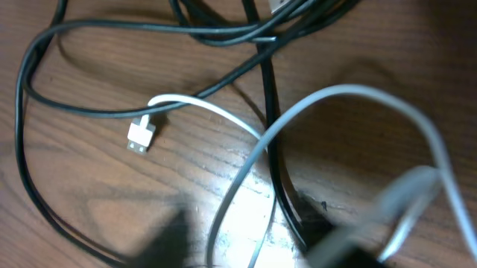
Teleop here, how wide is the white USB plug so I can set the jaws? 1.5 centimeters
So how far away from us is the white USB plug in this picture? Maybe 14.5 centimeters.
